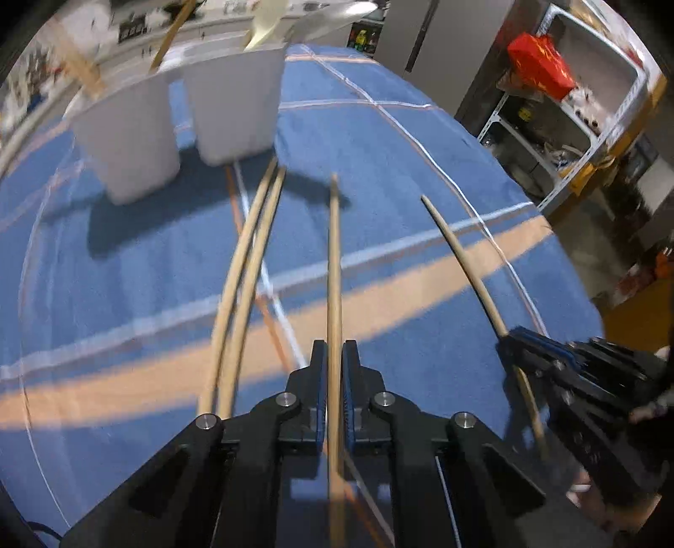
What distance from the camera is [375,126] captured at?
9.46 inches

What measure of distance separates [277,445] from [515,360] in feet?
0.536

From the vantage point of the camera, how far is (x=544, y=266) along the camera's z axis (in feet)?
0.657

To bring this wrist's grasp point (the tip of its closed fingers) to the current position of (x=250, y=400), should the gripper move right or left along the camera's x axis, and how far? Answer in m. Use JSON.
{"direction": "left", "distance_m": 0.042}

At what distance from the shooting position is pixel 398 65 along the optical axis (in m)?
1.203

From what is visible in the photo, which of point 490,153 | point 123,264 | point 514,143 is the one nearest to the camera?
point 123,264

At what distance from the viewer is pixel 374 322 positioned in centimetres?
14.4

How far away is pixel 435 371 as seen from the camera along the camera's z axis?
137mm

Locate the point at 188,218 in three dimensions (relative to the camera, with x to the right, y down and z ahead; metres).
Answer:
(-0.100, -0.042, 0.151)

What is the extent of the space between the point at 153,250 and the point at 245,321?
81 mm

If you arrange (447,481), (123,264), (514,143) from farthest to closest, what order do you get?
(514,143) → (123,264) → (447,481)

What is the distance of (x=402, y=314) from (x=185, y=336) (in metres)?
0.124

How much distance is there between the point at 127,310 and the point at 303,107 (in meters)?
0.254

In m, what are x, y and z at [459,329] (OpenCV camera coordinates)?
(0.080, 0.032, 0.152)

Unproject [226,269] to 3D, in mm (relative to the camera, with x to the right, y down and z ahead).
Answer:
(-64, -7, 141)

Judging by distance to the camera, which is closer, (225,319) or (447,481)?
(447,481)

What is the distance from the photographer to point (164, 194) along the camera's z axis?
155mm

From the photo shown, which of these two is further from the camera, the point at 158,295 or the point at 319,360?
the point at 158,295

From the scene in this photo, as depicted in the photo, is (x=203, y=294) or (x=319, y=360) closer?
(x=319, y=360)

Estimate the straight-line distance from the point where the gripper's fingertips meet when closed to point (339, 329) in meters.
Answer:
0.011

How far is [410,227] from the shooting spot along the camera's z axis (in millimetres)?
181

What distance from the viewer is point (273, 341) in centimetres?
12.9

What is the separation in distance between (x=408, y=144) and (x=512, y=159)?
5.258ft

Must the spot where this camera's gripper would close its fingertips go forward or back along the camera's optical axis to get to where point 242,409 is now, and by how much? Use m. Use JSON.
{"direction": "back", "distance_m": 0.020}

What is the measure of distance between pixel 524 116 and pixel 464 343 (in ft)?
5.331

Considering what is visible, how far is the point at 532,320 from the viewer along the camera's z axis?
168 millimetres

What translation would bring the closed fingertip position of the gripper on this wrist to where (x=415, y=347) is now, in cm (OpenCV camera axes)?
(4.7, 0.4, 1.1)
